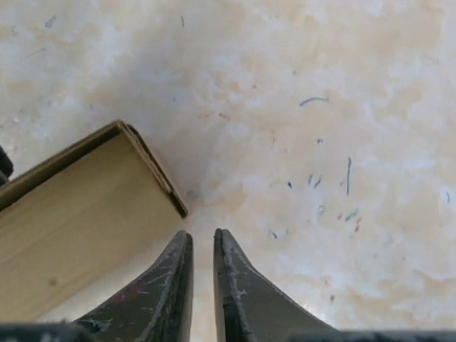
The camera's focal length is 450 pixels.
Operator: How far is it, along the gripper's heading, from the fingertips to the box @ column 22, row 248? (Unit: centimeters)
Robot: I'd say 2.4 cm.
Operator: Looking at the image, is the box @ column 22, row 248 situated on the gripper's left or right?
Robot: That's left.
